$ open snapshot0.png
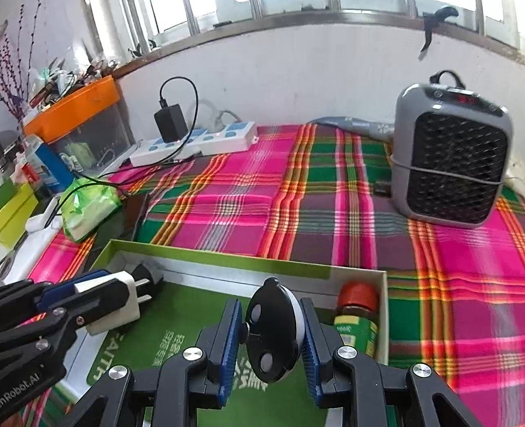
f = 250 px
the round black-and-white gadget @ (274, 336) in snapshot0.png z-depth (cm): 9.6
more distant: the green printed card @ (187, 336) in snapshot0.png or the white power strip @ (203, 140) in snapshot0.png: white power strip
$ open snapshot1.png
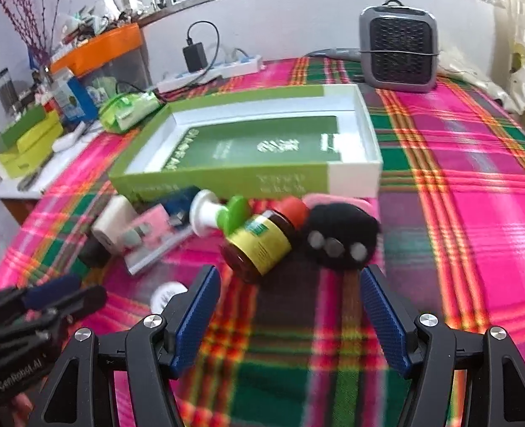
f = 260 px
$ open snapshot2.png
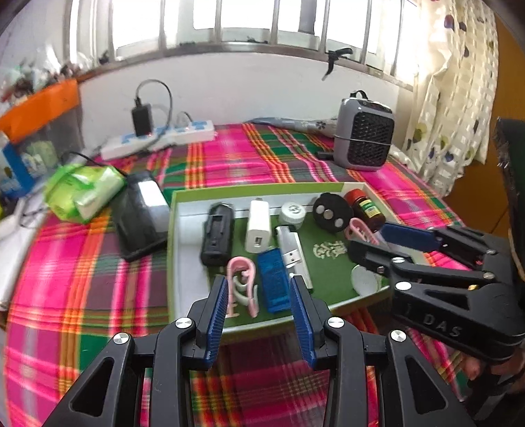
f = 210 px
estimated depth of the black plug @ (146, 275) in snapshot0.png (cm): 19.1
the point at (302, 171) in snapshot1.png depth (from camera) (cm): 18.0
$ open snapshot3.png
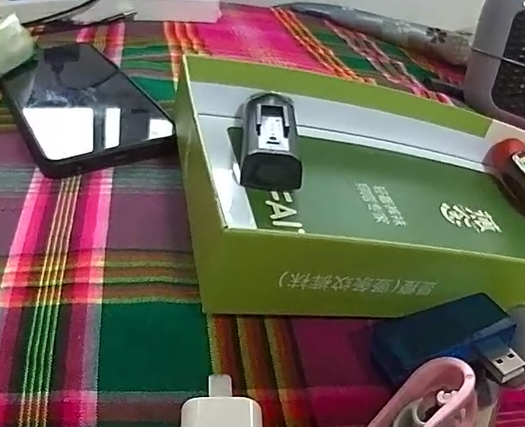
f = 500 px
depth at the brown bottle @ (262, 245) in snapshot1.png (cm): 14.1
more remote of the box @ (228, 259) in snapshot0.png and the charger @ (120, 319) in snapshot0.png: box
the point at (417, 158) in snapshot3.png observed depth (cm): 29.2
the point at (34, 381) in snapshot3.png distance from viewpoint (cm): 13.6
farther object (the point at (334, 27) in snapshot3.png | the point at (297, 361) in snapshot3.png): point at (334, 27) in snapshot3.png
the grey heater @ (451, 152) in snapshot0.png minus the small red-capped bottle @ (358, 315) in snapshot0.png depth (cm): 2.8
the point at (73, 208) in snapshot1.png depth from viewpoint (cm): 27.5
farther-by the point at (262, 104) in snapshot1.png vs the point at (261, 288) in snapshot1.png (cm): 13.8
